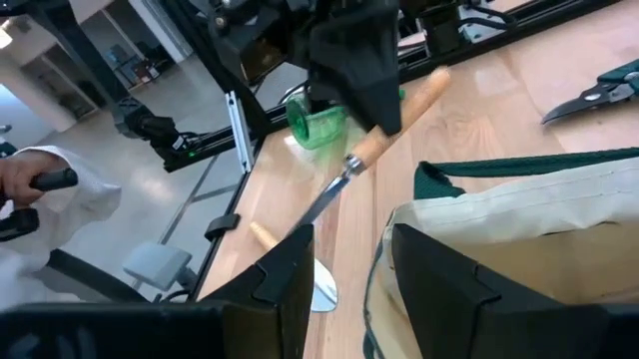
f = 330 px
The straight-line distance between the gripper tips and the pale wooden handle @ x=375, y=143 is 11.3 cm.
